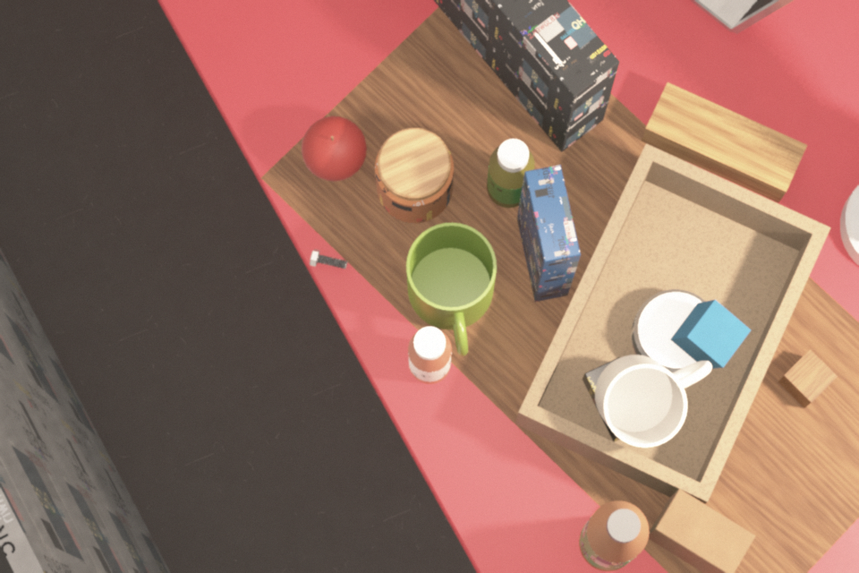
1. Report the point-to-point distance between the box located at <548, 233> and the bolt located at <327, 260>. [m]
0.27 m.
2. Report the point-to-point distance between the block located at <710, 334> and the bottle located at <429, 355>. [m]
0.27 m.
3. Report the point-to-point distance between the point at <191, 43> and the point at <178, 312>. [m]
0.68 m.
